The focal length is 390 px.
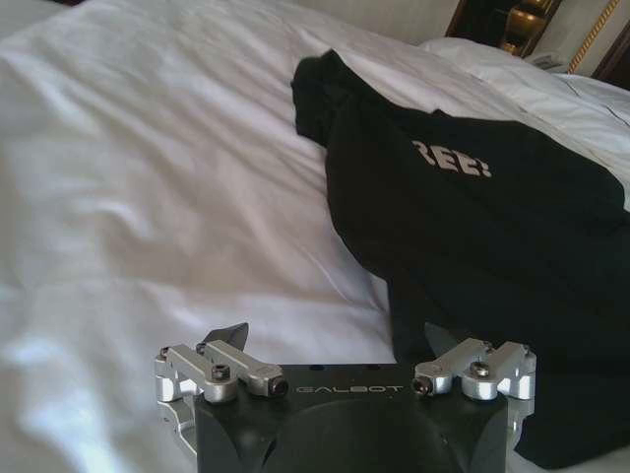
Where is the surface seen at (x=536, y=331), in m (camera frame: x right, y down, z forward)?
(0.176, 0.072, 0.309)

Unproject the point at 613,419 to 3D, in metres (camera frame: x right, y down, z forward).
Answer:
(0.204, 0.122, 0.265)

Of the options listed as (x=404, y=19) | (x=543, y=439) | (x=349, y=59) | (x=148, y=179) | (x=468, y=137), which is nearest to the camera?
(x=543, y=439)

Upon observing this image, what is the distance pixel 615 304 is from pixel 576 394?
0.559ft

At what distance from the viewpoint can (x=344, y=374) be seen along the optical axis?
0.137m

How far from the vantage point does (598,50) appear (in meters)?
2.019

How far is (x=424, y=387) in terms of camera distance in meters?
0.123

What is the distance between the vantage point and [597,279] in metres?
0.414

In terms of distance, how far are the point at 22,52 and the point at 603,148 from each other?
1.062 m

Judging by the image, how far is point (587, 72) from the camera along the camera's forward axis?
2.069 metres

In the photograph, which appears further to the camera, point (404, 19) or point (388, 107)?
point (404, 19)

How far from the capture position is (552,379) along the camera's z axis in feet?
0.911

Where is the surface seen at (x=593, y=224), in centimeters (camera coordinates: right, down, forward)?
(38.0, -2.4, 53.0)

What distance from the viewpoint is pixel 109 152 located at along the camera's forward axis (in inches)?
12.82

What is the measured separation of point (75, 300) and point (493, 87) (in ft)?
4.299

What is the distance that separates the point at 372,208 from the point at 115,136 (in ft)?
0.796

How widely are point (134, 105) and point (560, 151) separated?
0.667 m

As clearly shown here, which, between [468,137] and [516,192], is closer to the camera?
[516,192]

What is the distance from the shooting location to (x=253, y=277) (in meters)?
0.268

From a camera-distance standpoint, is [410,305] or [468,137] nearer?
[410,305]

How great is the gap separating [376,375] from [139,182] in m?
0.252

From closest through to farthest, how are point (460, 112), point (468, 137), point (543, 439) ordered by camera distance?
1. point (543, 439)
2. point (468, 137)
3. point (460, 112)

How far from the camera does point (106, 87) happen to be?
419 mm
